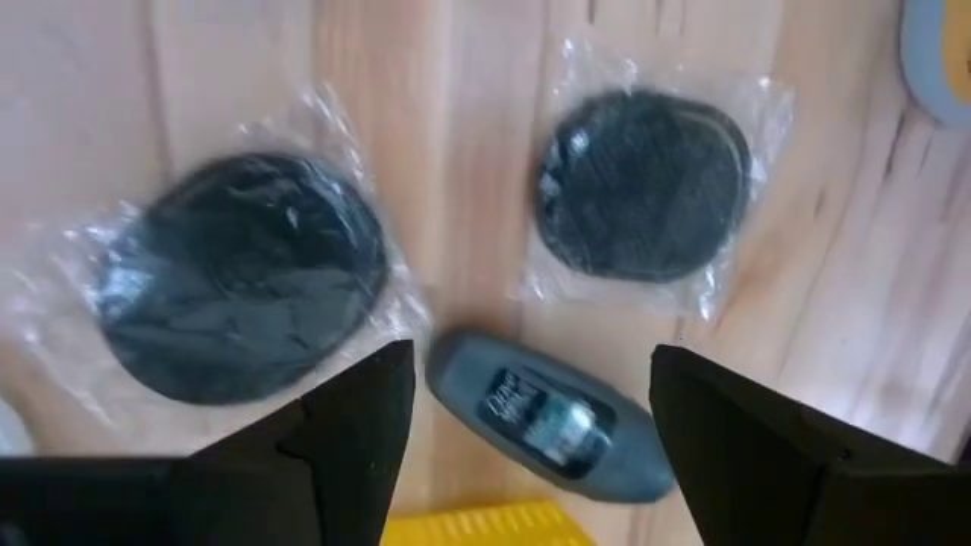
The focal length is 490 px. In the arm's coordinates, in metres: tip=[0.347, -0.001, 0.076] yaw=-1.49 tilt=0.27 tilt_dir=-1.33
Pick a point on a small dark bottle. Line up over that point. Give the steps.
Small dark bottle: pixel (549, 420)
Going straight down, the gripper lands at: (453, 255)
Error right in the picture ~ 0.029 m
Error up in the picture ~ -0.059 m
Picture right, in the arm's axes = (cos(yaw), sin(yaw)) = (cos(-1.49), sin(-1.49)) = (0.081, -0.997)
Picture up, in the arm's axes = (-sin(yaw), cos(yaw)) = (0.997, 0.081)
Move = error right * picture right + error up * picture up = 0.029 * (0.081, -0.997) + (-0.059) * (0.997, 0.081) = (-0.056, -0.034) m
Target = tip + move = (0.347, -0.001) + (-0.056, -0.034) = (0.291, -0.035) m
Distance to move = sqrt((-0.056)**2 + (-0.034)**2) = 0.066 m
Lined up to begin with (within 0.02 m)? 0.066 >= 0.02, so no
